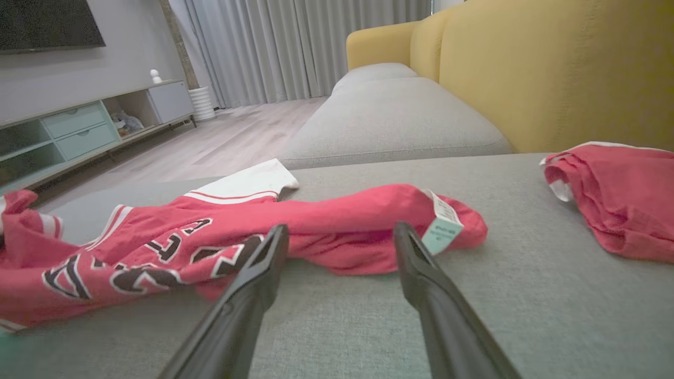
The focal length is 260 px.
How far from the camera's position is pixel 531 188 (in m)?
0.284

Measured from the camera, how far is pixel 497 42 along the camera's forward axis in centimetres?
66.2

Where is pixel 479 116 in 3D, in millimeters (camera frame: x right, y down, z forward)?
(372, -248, 674)

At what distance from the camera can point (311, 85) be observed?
11.139 feet

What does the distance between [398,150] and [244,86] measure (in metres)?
3.607

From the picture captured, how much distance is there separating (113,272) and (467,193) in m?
0.328

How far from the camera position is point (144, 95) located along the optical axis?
2.217 metres

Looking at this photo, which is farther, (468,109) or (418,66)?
(418,66)

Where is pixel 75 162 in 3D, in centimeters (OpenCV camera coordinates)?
(-170.0, -30.8, 161.4)

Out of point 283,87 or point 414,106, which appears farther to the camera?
point 283,87

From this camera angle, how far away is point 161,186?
460mm

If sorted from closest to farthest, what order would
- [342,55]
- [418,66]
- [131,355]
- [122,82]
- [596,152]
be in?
[131,355] → [596,152] → [418,66] → [122,82] → [342,55]

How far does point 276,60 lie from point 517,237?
3.752 metres

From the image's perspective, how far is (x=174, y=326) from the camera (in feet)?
0.635

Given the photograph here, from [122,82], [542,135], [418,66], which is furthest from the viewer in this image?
[122,82]

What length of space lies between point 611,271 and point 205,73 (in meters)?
4.251

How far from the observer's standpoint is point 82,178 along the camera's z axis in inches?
72.09

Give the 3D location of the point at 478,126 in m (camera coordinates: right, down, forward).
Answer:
(0.329, -0.197, 0.599)

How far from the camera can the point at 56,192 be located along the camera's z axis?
164.0 centimetres

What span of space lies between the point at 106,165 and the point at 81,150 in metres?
0.365

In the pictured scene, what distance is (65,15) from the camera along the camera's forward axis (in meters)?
1.757

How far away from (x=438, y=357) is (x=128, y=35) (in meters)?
3.468

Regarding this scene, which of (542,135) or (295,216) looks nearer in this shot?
(295,216)
